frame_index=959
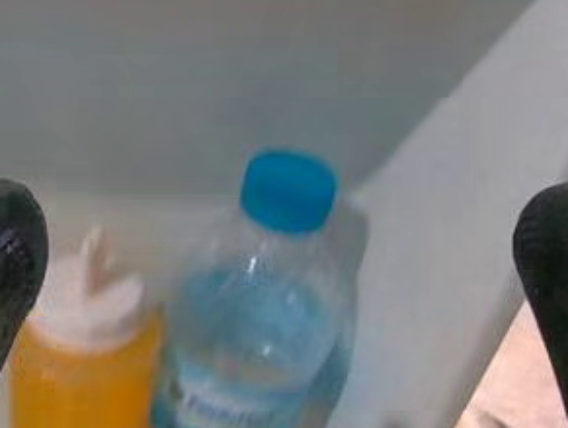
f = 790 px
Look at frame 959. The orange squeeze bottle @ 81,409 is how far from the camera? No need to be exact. 24 centimeters
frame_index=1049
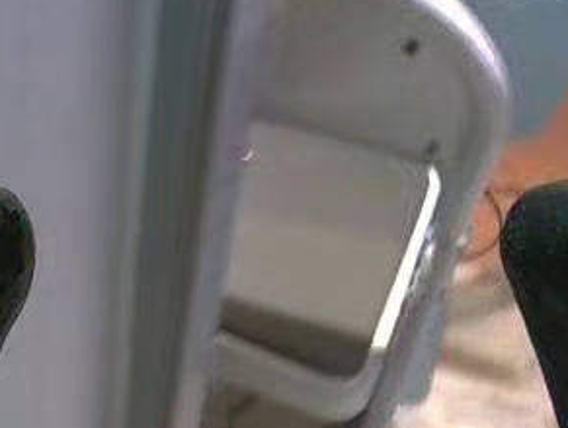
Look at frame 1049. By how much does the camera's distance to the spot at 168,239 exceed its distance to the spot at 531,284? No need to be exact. 24 centimeters
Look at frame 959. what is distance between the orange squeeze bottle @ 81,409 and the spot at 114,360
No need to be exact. 2 centimeters
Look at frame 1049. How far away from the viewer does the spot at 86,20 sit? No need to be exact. 26 centimeters
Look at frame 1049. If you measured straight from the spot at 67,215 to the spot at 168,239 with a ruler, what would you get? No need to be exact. 5 centimeters
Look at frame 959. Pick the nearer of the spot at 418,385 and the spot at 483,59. the spot at 483,59
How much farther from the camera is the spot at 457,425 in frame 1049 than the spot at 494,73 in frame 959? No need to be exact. 97 centimeters
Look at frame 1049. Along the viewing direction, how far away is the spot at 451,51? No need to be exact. 44 centimeters
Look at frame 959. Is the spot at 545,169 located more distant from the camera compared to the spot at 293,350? no
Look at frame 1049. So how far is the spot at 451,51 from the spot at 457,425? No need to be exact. 85 centimeters
